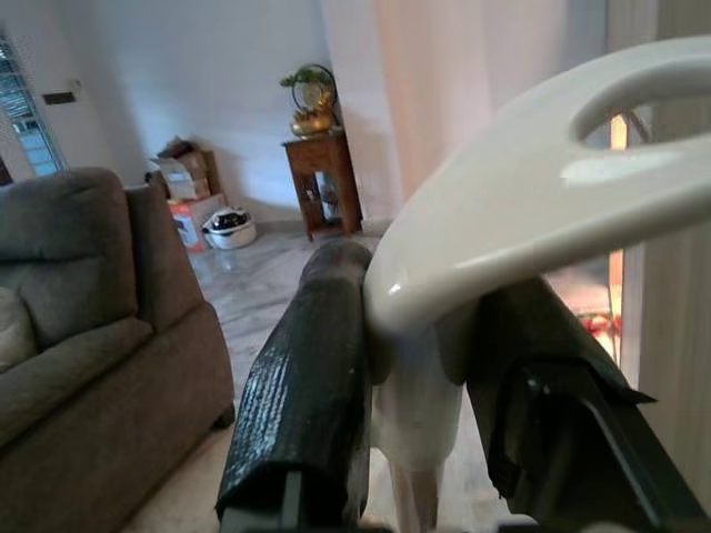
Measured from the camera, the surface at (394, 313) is 0.07m away.
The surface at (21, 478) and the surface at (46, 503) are 0.08m apart.
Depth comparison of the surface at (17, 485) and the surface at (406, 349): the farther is the surface at (17, 485).
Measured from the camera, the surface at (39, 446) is 0.88m away.
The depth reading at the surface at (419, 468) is 0.11m.
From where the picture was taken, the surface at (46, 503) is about 0.90m away.
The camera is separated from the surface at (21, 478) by 0.86m.
